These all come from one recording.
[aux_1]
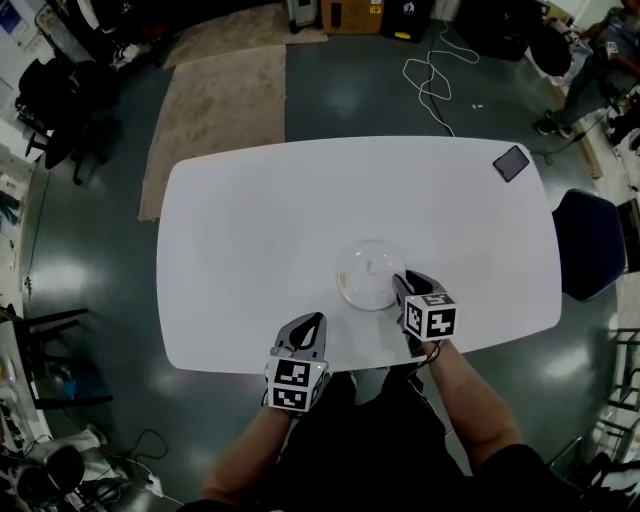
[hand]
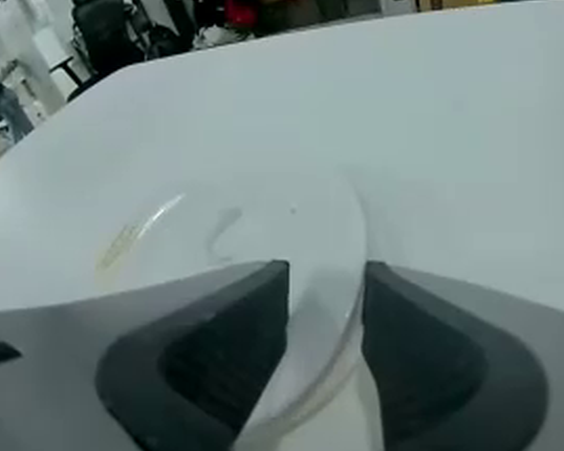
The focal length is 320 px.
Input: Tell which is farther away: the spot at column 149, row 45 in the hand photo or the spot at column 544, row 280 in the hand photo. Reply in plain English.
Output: The spot at column 149, row 45 in the hand photo is the farther one.
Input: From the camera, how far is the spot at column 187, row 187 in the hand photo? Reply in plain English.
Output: Depth: 253 mm.
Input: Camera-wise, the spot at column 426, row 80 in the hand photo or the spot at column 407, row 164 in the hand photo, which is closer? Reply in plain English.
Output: Should be the spot at column 407, row 164 in the hand photo.
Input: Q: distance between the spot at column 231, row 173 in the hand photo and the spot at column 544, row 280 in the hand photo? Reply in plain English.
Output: roughly 208 mm
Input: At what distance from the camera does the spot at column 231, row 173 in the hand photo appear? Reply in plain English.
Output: Roughly 244 mm.
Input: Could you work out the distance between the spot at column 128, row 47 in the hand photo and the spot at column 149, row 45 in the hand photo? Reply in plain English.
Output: It comes to 776 mm.
